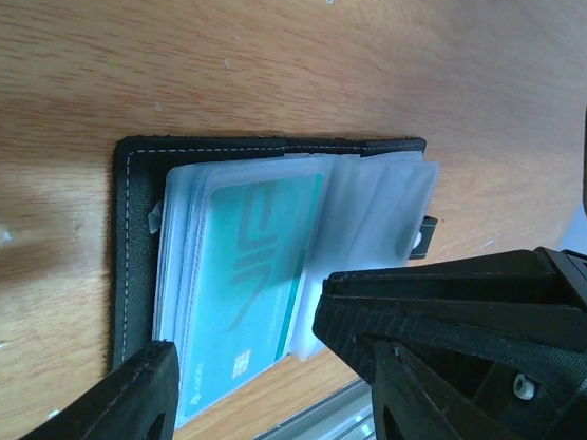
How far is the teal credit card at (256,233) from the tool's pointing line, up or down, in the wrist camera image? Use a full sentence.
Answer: In the gripper's frame, the teal credit card sits relative to its pointing line, up or down, at 1 cm up.
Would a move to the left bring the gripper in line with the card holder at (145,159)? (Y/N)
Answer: Y
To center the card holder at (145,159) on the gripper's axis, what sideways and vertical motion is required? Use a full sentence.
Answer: The alignment correction needed for the card holder at (145,159) in the gripper's own frame is 3 cm left and 4 cm up.
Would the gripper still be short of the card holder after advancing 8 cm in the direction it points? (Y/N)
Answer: N
